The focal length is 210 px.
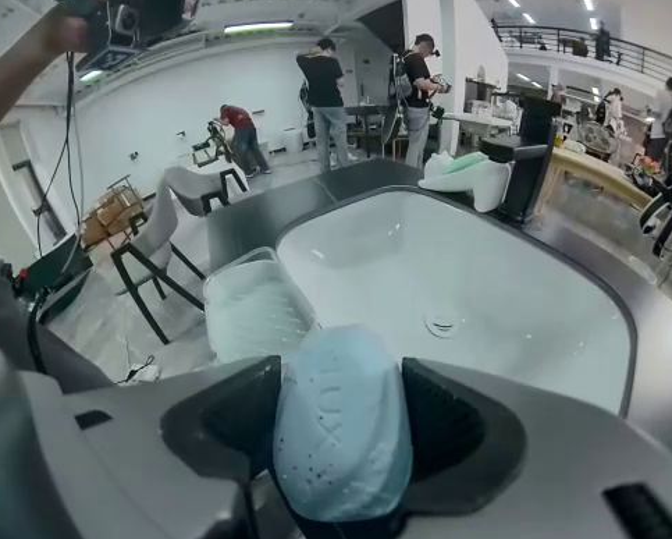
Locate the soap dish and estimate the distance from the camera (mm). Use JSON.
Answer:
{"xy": [253, 307], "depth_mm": 199}

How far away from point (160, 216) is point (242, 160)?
2864mm

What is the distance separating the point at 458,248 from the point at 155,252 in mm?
1175

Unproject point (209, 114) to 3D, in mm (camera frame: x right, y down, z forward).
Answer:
(-2690, -3166, 3308)

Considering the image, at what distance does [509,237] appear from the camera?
0.824 feet

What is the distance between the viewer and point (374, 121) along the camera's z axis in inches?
129.69

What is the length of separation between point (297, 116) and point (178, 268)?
4599 mm

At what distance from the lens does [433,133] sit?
7.134 ft

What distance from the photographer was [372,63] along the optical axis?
3863 millimetres

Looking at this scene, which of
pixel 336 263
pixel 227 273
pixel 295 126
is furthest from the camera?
pixel 295 126

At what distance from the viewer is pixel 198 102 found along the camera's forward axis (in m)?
3.045

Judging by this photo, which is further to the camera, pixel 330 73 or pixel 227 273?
pixel 330 73

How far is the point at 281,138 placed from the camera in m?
4.411

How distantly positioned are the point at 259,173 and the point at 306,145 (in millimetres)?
1905

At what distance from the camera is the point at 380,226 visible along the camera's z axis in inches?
15.49

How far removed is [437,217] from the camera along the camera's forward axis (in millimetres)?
346

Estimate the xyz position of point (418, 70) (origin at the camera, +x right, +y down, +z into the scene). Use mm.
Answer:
(720, -1774, 1306)

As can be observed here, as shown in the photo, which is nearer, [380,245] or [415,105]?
[380,245]
